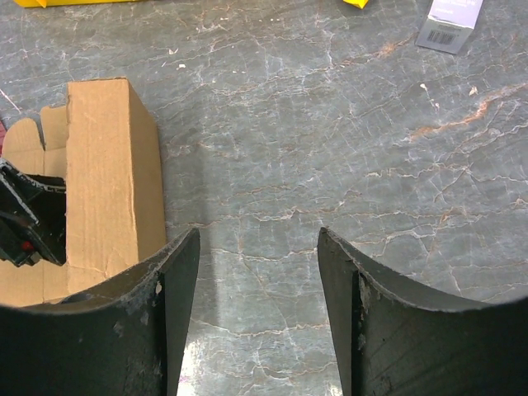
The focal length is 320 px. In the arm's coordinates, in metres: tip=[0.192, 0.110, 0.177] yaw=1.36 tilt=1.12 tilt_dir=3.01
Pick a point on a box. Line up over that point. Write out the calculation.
Box: at (448, 26)
Spot straight below the gripper: (286, 257)
Gap right in the picture ≈ 0.163 m
Gap up in the picture ≈ 0.212 m
Picture right, in the arm's axes = (cos(yaw), sin(yaw)) = (cos(1.36), sin(1.36)) = (0.209, 0.978)
Picture up, in the arm's axes = (-sin(yaw), cos(yaw)) = (-0.978, 0.209)
Move = gap right × picture right + gap up × picture up = 0.163 × (0.209, 0.978) + 0.212 × (-0.978, 0.209) = (-0.173, 0.204) m
New position = tip + move = (0.192, 0.110) + (-0.173, 0.204) = (0.019, 0.314) m
Distance to move = √((-0.173)² + 0.204²) = 0.267 m
Lined up before the move (within 0.02 m)? 0.267 ≥ 0.02, so no
